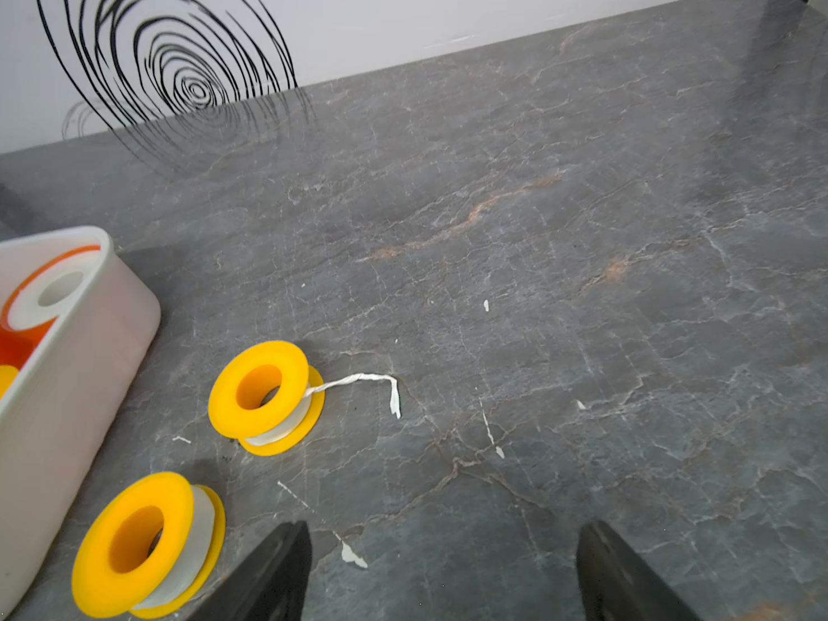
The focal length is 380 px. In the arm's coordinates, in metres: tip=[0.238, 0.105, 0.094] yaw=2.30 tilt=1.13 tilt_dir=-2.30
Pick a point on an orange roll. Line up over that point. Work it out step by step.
Orange roll: pixel (44, 297)
Where the gripper would land: (489, 580)
Gap right in the picture ≈ -0.287 m
Gap up in the picture ≈ 0.149 m
Picture right, in the arm's axes = (cos(yaw), sin(yaw)) = (cos(2.30), sin(2.30)) = (-0.666, 0.746)
Picture up, in the arm's axes = (-sin(yaw), cos(yaw)) = (-0.746, -0.666)
Move = gap right * picture right + gap up * picture up = -0.287 * (-0.666, 0.746) + 0.149 * (-0.746, -0.666) = (0.080, -0.313) m
Goal = tip + move = (0.238, 0.105) + (0.080, -0.313) = (0.318, -0.208) m
Distance to move = sqrt(0.080^2 + (-0.313)^2) = 0.323 m
Lined up before moving (within 0.02 m)? 0.323 >= 0.02, so no
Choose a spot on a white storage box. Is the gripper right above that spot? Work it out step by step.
White storage box: pixel (2, 477)
Where the gripper would land: (489, 580)
Gap right in the picture ≈ -0.227 m
Gap up in the picture ≈ 0.035 m
Picture right, in the arm's axes = (cos(yaw), sin(yaw)) = (cos(2.30), sin(2.30)) = (-0.666, 0.746)
Picture up, in the arm's axes = (-sin(yaw), cos(yaw)) = (-0.746, -0.666)
Move = gap right * picture right + gap up * picture up = -0.227 * (-0.666, 0.746) + 0.035 * (-0.746, -0.666) = (0.125, -0.193) m
Goal = tip + move = (0.238, 0.105) + (0.125, -0.193) = (0.363, -0.088) m
Distance to move = sqrt(0.125^2 + (-0.193)^2) = 0.230 m
Lined up (within 0.02 m)? 0.230 >= 0.02, so no
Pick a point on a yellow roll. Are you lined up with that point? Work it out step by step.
Yellow roll: pixel (178, 538)
Where the gripper would land: (489, 580)
Gap right in the picture ≈ -0.137 m
Gap up in the picture ≈ 0.013 m
Picture right, in the arm's axes = (cos(yaw), sin(yaw)) = (cos(2.30), sin(2.30)) = (-0.666, 0.746)
Picture up, in the arm's axes = (-sin(yaw), cos(yaw)) = (-0.746, -0.666)
Move = gap right * picture right + gap up * picture up = -0.137 * (-0.666, 0.746) + 0.013 * (-0.746, -0.666) = (0.082, -0.111) m
Goal = tip + move = (0.238, 0.105) + (0.082, -0.111) = (0.320, -0.006) m
Distance to move = sqrt(0.082^2 + (-0.111)^2) = 0.138 m
Lined up (within 0.02 m)? 0.138 >= 0.02, so no
